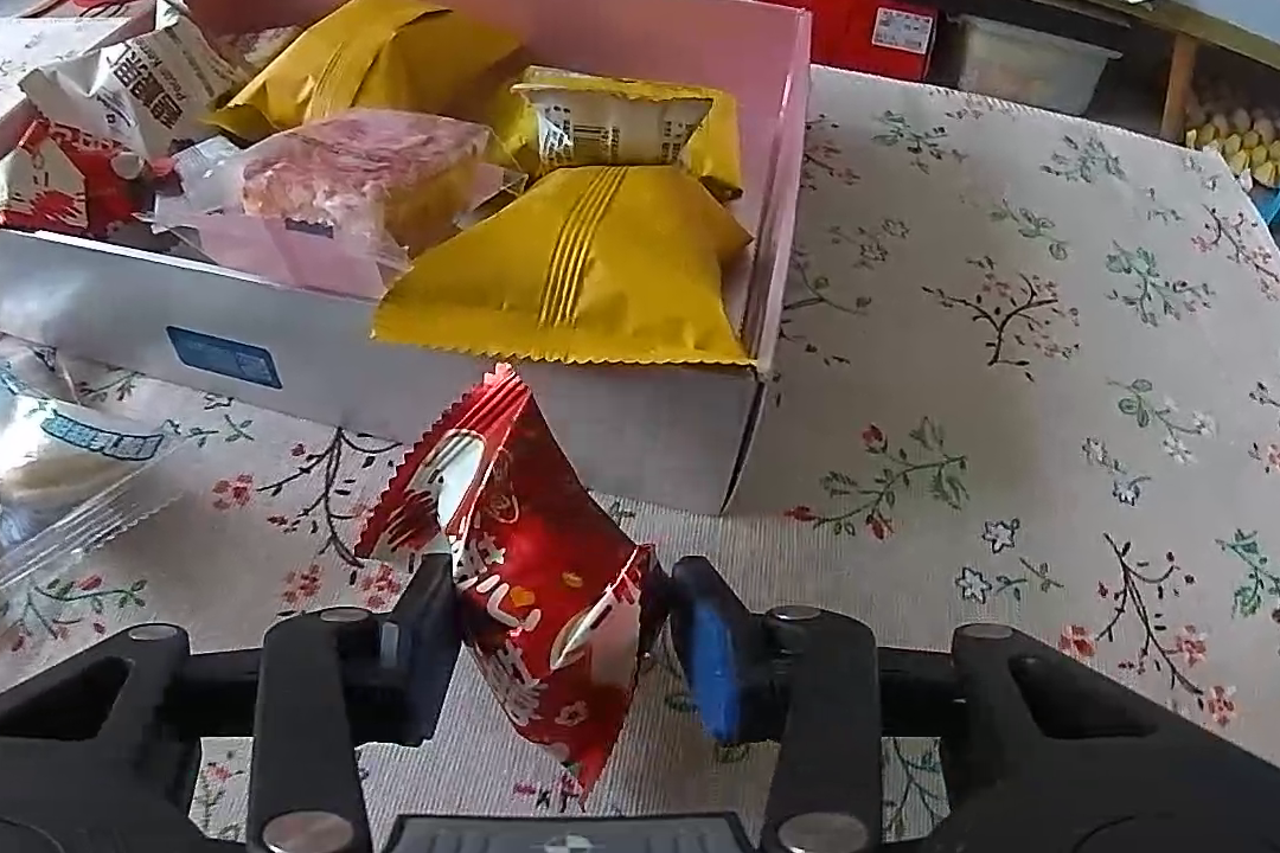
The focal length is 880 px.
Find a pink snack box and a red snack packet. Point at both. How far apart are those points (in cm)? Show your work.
Pink snack box: pixel (119, 300), depth: about 20.2 cm
Red snack packet: pixel (510, 513), depth: about 13.2 cm
Gap in the image plane: about 11.2 cm
Depth gap = 20.2 - 13.2 = 7.0 cm
Distance = sqrt(gap in the image plane^2 + depth gap^2) = sqrt(11.2^2 + 7.0^2) = 13.2 cm
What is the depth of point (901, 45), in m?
0.978
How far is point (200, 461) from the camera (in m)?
0.203
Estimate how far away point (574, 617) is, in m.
0.121
